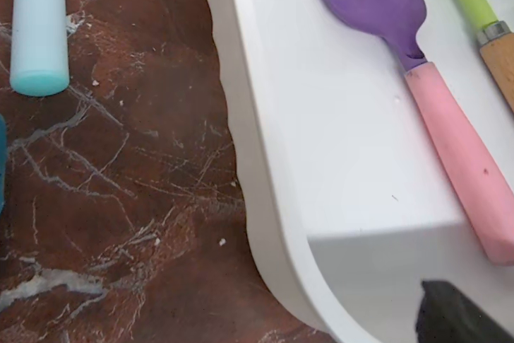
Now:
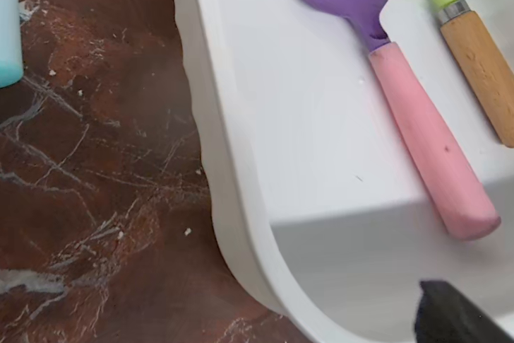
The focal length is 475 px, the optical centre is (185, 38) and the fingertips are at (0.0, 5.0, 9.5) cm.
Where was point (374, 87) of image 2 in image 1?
[410, 106]
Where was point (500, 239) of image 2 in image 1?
out of view
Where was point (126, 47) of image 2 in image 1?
[164, 61]
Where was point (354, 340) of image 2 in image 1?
out of view
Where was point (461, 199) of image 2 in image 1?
[500, 223]
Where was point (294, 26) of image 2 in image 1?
[329, 44]
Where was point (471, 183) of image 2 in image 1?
[511, 207]
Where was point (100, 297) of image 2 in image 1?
[137, 300]
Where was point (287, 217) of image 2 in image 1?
[323, 232]
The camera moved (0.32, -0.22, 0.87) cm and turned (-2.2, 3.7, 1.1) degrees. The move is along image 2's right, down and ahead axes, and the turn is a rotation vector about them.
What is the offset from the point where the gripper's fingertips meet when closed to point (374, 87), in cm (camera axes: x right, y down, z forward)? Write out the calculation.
Match in image 1: (410, 106)
Lens distortion: small
Without the rotation = (410, 106) rotated by (2.2, -3.7, -1.1) degrees = (374, 82)
Disparity in y = 82 - 87 = -5 px, too small to triangulate
Depth by eye ~ 27.7 cm
Right of the camera ~ 11.0 cm
Down from the camera ~ 2.7 cm
From the fingertips = (right, down, depth) - fingertips = (11.0, 2.7, 27.7) - (0.0, 5.0, 9.5) = (11.0, -2.3, 18.2) cm
Would closing now pinch that exact spot? no
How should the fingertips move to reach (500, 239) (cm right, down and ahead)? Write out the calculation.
Match in image 1: out of view, so can't triangulate
Depth by eye ~ 25.5 cm
Right of the camera ~ 17.0 cm
Down from the camera ~ 10.1 cm
From the fingertips = (right, down, depth) - fingertips = (17.0, 10.1, 25.5) - (0.0, 5.0, 9.5) = (17.0, 5.1, 16.0) cm
Would closing now pinch that exact spot? no
